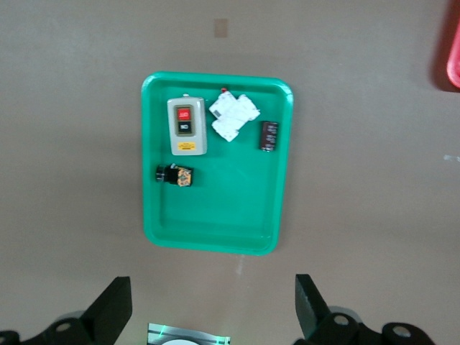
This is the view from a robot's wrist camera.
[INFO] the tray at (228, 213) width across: 10.4 in
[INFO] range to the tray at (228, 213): 22.0 in
